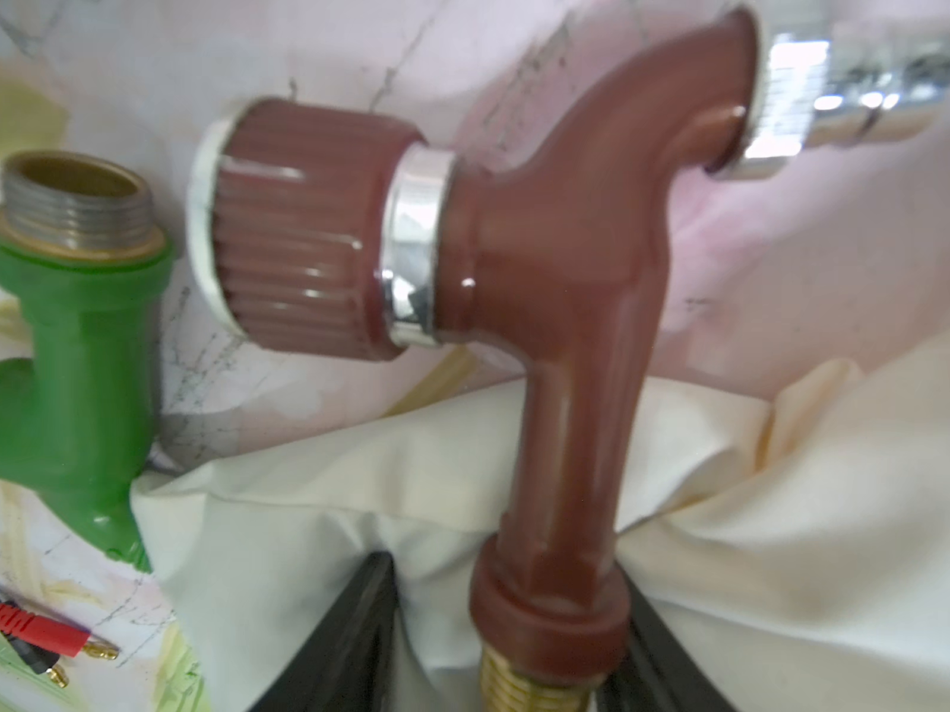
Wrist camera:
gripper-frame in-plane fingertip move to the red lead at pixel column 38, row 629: 18 centimeters left and 8 centimeters down
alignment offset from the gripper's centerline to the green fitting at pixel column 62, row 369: 9 centimeters left and 5 centimeters up
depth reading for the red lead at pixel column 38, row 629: 16 centimeters
